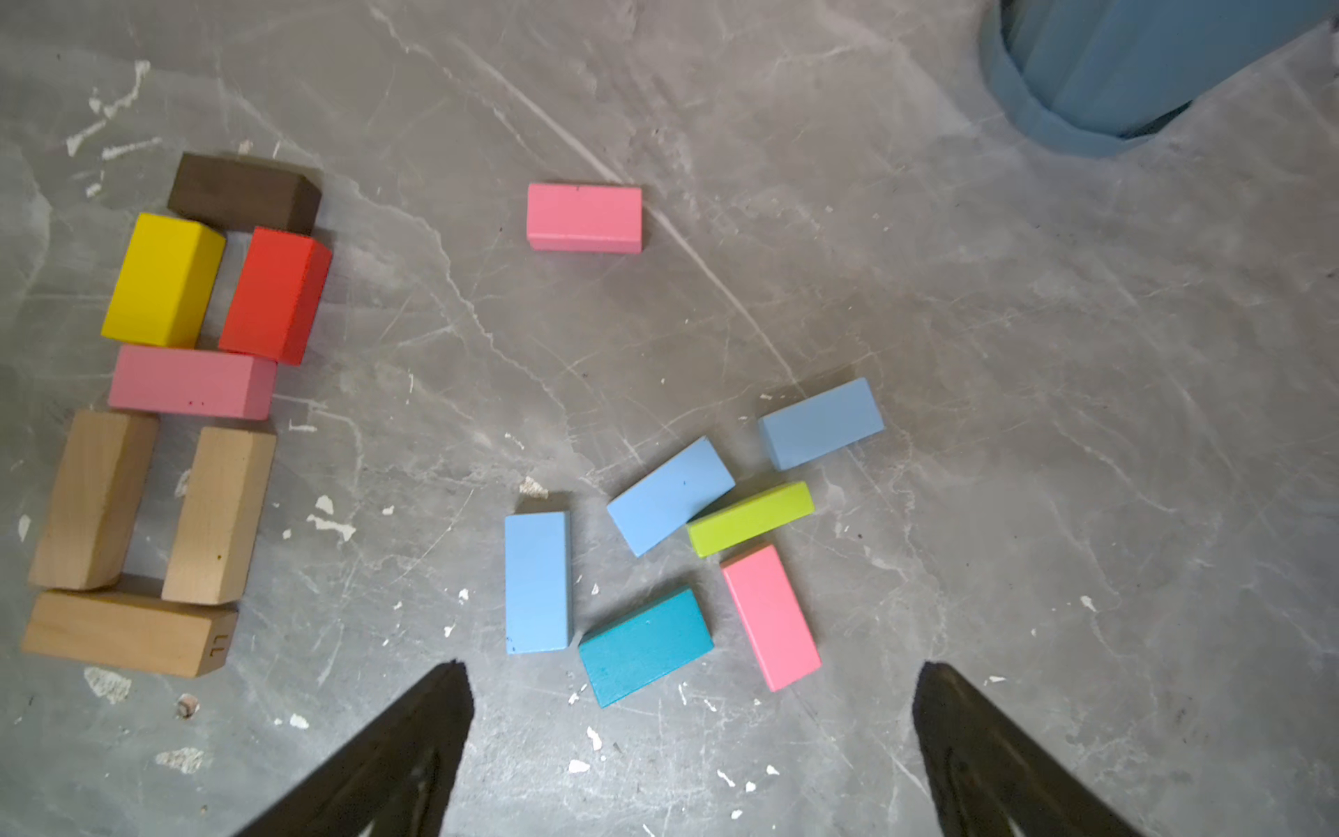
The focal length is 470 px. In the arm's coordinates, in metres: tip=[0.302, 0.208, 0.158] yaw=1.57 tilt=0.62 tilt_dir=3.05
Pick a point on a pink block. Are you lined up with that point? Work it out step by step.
Pink block: pixel (579, 219)
Going straight down, the gripper lands at: (666, 574)
Offset right in the picture ≈ -0.049 m
Offset up in the picture ≈ 0.173 m
Picture right, in the arm's axes = (cos(yaw), sin(yaw)) = (cos(1.57), sin(1.57)) = (0.001, 1.000)
Picture up, in the arm's axes = (-sin(yaw), cos(yaw)) = (-1.000, 0.001)
Move = offset right × picture right + offset up × picture up = -0.049 × (0.001, 1.000) + 0.173 × (-1.000, 0.001) = (-0.173, -0.049) m
New position = tip + move = (0.302, 0.208) + (-0.173, -0.049) = (0.129, 0.159) m
Distance to move = √((-0.173)² + (-0.049)²) = 0.180 m
Lined up (within 0.02 m)? 0.180 ≥ 0.02, so no
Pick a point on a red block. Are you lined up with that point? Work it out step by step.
Red block: pixel (267, 326)
Going straight down, the gripper lands at: (666, 574)
Offset right in the picture ≈ -0.198 m
Offset up in the picture ≈ 0.112 m
Picture right, in the arm's axes = (cos(yaw), sin(yaw)) = (cos(1.57), sin(1.57)) = (0.001, 1.000)
Picture up, in the arm's axes = (-sin(yaw), cos(yaw)) = (-1.000, 0.001)
Move = offset right × picture right + offset up × picture up = -0.198 × (0.001, 1.000) + 0.112 × (-1.000, 0.001) = (-0.112, -0.198) m
New position = tip + move = (0.302, 0.208) + (-0.112, -0.198) = (0.190, 0.010) m
Distance to move = √((-0.112)² + (-0.198)²) = 0.227 m
Lined up (within 0.02 m)? 0.227 ≥ 0.02, so no
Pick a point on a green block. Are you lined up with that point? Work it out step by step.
Green block: pixel (769, 510)
Going straight down, the gripper lands at: (666, 574)
Offset right in the picture ≈ 0.048 m
Offset up in the picture ≈ 0.032 m
Picture right, in the arm's axes = (cos(yaw), sin(yaw)) = (cos(1.57), sin(1.57)) = (0.001, 1.000)
Picture up, in the arm's axes = (-sin(yaw), cos(yaw)) = (-1.000, 0.001)
Move = offset right × picture right + offset up × picture up = 0.048 × (0.001, 1.000) + 0.032 × (-1.000, 0.001) = (-0.032, 0.048) m
New position = tip + move = (0.302, 0.208) + (-0.032, 0.048) = (0.270, 0.256) m
Distance to move = √((-0.032)² + 0.048²) = 0.058 m
Lined up (within 0.02 m)? 0.058 ≥ 0.02, so no
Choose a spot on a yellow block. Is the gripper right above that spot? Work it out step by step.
Yellow block: pixel (169, 268)
Going straight down, the gripper lands at: (666, 574)
Offset right in the picture ≈ -0.246 m
Offset up in the picture ≈ 0.138 m
Picture right, in the arm's axes = (cos(yaw), sin(yaw)) = (cos(1.57), sin(1.57)) = (0.001, 1.000)
Picture up, in the arm's axes = (-sin(yaw), cos(yaw)) = (-1.000, 0.001)
Move = offset right × picture right + offset up × picture up = -0.246 × (0.001, 1.000) + 0.138 × (-1.000, 0.001) = (-0.138, -0.246) m
New position = tip + move = (0.302, 0.208) + (-0.138, -0.246) = (0.164, -0.038) m
Distance to move = √((-0.138)² + (-0.246)²) = 0.282 m
Lined up (within 0.02 m)? 0.282 ≥ 0.02, so no
